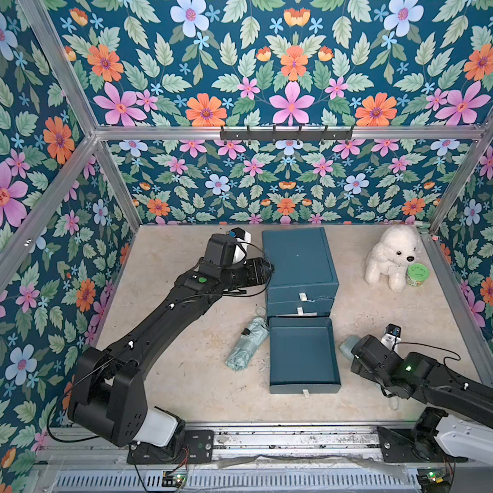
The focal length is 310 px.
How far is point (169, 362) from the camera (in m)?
0.887
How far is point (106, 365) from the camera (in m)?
0.459
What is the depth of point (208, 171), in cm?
107.5
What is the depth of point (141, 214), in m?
1.229
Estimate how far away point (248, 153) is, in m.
1.026
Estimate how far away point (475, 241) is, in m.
1.027
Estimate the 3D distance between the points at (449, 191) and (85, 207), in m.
1.229
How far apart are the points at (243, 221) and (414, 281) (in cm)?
66.6
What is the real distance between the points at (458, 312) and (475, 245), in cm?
23.0
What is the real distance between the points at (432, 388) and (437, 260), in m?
0.711
